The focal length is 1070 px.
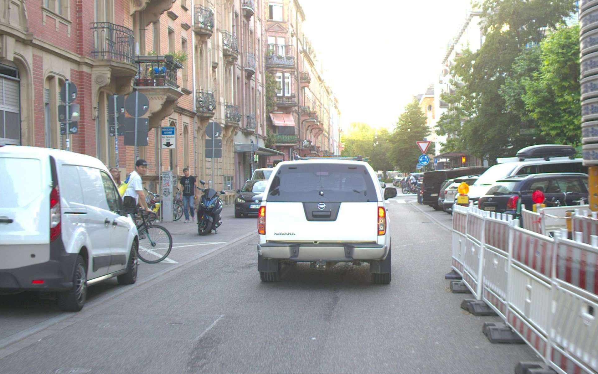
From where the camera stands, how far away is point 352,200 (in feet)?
46.1

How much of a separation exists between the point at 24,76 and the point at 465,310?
546 inches

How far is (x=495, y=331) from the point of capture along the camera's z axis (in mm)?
10061

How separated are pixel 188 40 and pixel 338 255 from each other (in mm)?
29215

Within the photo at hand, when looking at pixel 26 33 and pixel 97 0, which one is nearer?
pixel 26 33

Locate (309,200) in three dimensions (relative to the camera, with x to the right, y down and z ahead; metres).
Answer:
(0.13, 0.18, 14.12)

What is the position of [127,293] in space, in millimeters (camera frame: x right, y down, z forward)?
(-2202, 1352, 13795)

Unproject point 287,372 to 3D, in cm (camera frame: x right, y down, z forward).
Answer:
(-9, 144, 841)

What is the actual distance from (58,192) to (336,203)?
4.13 meters

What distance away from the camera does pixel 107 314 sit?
38.9 feet

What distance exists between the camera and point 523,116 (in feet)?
192

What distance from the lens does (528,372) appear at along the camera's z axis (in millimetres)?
7899

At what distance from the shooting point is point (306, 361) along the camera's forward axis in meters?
8.98

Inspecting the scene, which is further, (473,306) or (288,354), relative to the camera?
(473,306)

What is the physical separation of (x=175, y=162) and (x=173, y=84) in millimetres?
4943

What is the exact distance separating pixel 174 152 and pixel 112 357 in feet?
98.6

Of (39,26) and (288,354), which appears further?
(39,26)

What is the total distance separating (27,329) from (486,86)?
52.8 m

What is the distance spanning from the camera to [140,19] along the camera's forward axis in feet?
108

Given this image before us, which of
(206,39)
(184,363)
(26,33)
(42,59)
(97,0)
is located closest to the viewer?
(184,363)

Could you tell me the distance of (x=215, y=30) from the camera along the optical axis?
45.9 meters

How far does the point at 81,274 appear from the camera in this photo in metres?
11.6

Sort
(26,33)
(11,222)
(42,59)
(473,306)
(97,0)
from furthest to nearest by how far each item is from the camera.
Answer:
(97,0)
(42,59)
(26,33)
(473,306)
(11,222)
